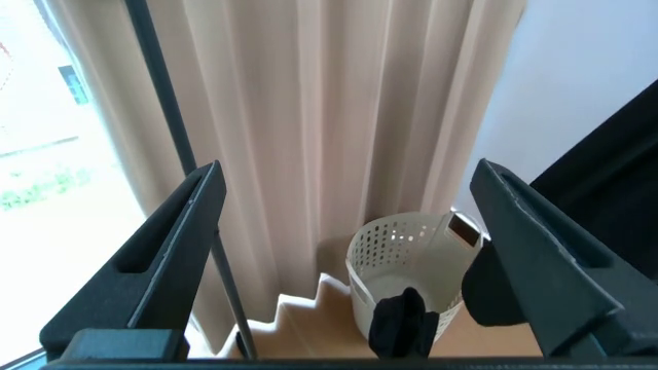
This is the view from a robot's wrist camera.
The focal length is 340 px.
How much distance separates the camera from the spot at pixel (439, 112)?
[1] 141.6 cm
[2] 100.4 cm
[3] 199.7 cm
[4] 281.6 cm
[2] 100.4 cm
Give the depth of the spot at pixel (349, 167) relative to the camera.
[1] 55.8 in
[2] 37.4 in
[2] 37.4 in
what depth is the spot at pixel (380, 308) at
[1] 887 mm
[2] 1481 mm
[1] 887 mm
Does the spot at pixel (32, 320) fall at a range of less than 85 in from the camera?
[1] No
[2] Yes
[2] Yes
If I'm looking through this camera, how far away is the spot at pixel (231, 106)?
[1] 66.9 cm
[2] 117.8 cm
[1] 66.9 cm
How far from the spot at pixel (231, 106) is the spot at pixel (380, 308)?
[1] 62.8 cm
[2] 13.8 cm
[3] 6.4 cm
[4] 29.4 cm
[1] 62.8 cm
